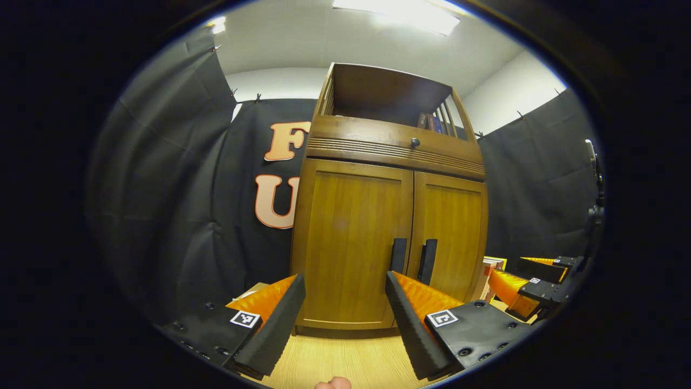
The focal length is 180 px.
Say whether point (x=374, y=195) sits closer to the lens than point (x=222, y=249) does. Write 1 for yes and 0 for no.
1

how far behind point (x=407, y=217), depth-wise, is point (x=350, y=112)?
0.442m

is point (x=309, y=306) further away than 0.14m from cam
Write 1 for yes and 0 for no.
1

Please report the distance between the lens and point (x=387, y=309).
0.349m

What's the range from the camera to point (x=352, y=219)?
0.385m

